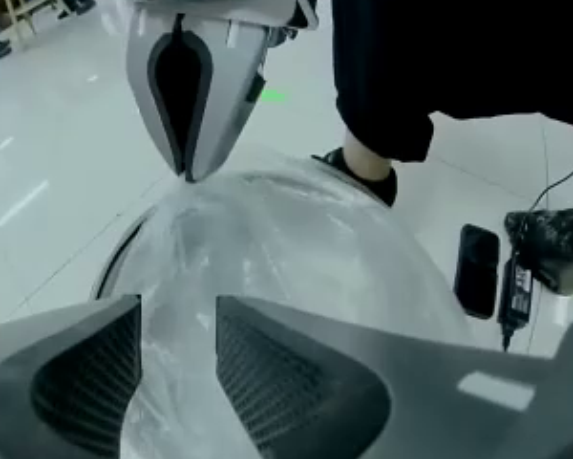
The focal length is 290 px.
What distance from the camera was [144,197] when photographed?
0.60 meters

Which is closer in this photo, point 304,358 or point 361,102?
point 304,358

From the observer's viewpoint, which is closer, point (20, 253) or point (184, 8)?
point (184, 8)

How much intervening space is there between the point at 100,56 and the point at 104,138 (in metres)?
0.73

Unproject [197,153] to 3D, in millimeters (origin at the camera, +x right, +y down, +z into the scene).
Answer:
(-52, -45, 164)

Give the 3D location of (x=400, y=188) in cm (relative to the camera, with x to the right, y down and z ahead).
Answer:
(24.7, -8.0, 64.9)

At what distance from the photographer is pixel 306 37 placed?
1.03 meters

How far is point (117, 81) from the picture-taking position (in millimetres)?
882

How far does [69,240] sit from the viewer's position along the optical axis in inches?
21.01

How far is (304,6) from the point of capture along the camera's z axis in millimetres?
128

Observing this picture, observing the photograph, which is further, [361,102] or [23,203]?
[23,203]

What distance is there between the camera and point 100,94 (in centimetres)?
83.6

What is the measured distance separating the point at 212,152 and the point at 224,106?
0.097ft

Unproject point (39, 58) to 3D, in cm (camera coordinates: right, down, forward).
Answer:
(-144.7, -102.1, 109.7)

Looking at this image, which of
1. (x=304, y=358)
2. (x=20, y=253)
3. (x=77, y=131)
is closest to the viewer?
(x=304, y=358)

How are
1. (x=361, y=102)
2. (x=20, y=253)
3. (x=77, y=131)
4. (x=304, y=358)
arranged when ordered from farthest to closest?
(x=77, y=131), (x=20, y=253), (x=361, y=102), (x=304, y=358)

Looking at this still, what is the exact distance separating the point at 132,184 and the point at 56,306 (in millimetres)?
335

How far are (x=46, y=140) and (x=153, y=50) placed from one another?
92.5 cm

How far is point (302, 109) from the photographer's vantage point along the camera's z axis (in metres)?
0.78

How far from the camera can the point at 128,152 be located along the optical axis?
26.79 inches

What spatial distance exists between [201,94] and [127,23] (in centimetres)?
180.9

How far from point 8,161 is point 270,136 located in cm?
88.4

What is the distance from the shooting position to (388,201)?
0.56 meters
